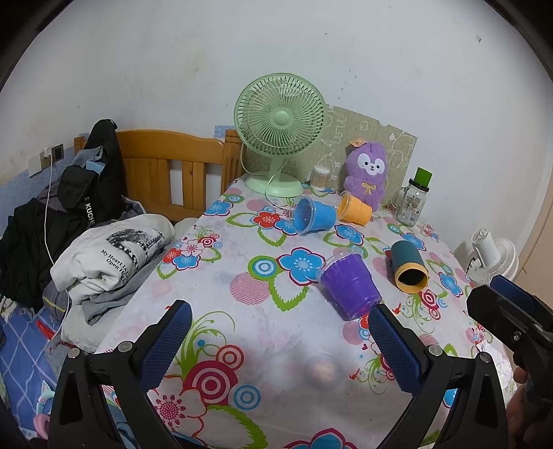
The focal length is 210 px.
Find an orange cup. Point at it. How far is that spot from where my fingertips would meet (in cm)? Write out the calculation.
Where the fingertips would meet: at (278, 296), depth ≈ 13.1 cm
Orange cup: at (354, 208), depth ≈ 47.9 cm
Forward = object depth − fingertip depth = 47.9 − 13.1 = 34.8 cm
Right of the fingertips ≈ 18.1 cm
Down from the fingertips ≈ -11.2 cm
Total distance = √(forward² + right² + down²) = √(34.8² + 18.1² + (-11.2)²) = 40.8 cm
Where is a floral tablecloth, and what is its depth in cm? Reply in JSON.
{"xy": [263, 332], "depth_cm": 23.8}
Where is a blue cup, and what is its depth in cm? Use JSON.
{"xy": [315, 215], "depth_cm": 39.7}
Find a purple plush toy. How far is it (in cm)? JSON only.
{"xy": [368, 173], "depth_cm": 57.2}
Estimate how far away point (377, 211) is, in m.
0.630
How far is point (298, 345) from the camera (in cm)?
22.9
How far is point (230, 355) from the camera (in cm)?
20.4
